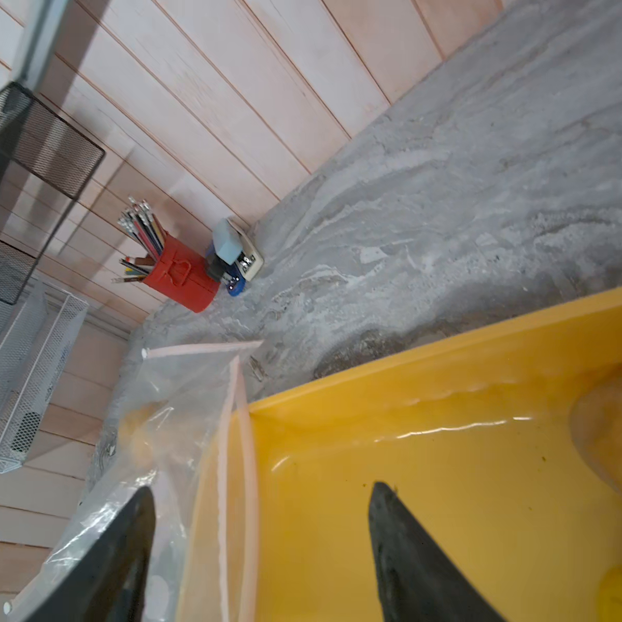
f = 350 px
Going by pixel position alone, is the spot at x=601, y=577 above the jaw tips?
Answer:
no
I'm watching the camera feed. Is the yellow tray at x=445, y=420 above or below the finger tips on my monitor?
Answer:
above
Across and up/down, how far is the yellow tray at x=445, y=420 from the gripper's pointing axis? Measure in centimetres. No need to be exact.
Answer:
13 right, 9 down
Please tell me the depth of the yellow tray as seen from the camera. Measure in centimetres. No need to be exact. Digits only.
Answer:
24
